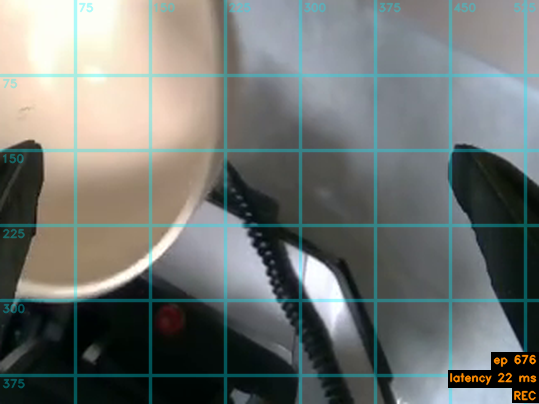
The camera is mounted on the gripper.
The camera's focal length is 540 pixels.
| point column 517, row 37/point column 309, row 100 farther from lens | point column 309, row 100 |
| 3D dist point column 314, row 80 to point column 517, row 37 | 257 mm |
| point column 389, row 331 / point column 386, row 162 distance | 224 mm |
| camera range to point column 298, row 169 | 752 mm |
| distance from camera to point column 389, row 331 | 745 mm |
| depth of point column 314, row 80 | 731 mm |
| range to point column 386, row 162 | 720 mm |
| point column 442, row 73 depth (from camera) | 678 mm |
